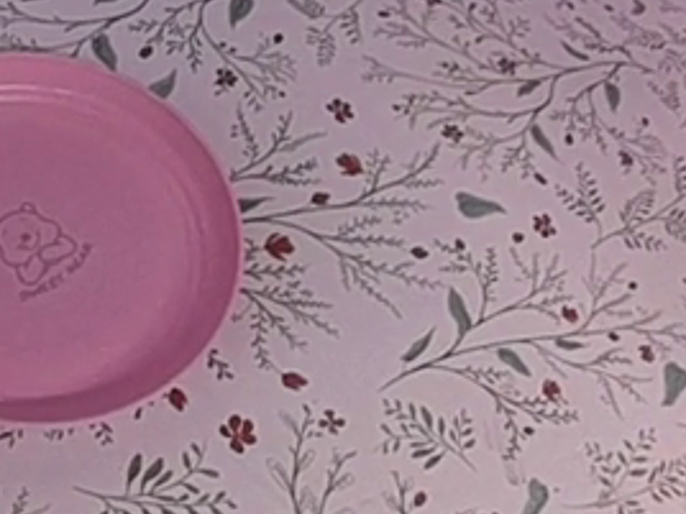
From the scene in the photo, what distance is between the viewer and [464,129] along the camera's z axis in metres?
0.546

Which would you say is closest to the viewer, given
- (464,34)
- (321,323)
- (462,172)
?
(321,323)

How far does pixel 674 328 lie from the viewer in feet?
1.703

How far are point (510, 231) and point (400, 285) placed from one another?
8.8 centimetres

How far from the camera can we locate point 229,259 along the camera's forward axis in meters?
0.409

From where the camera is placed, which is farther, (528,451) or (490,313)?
(490,313)

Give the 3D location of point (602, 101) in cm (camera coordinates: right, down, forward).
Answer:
(19.0, -11.0, 61.0)

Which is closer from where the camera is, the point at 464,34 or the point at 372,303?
the point at 372,303

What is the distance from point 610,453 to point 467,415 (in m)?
0.088

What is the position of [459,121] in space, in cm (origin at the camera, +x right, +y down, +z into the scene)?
(7.4, -8.5, 54.7)

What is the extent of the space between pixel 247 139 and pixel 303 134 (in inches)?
1.37

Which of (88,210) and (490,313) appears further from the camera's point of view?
(490,313)

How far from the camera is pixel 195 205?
42.9cm

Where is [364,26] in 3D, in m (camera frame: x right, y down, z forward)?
(0.015, -0.151, 0.561)

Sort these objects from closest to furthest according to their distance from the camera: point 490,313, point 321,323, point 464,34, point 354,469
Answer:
1. point 354,469
2. point 321,323
3. point 490,313
4. point 464,34

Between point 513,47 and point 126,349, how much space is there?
1.197 ft

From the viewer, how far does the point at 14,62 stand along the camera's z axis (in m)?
0.415

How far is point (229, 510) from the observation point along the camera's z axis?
0.371 meters

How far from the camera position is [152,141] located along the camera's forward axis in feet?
1.428

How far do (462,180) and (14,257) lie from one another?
0.870ft

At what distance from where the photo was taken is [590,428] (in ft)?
1.507

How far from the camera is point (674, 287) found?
537mm

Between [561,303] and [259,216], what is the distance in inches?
7.17
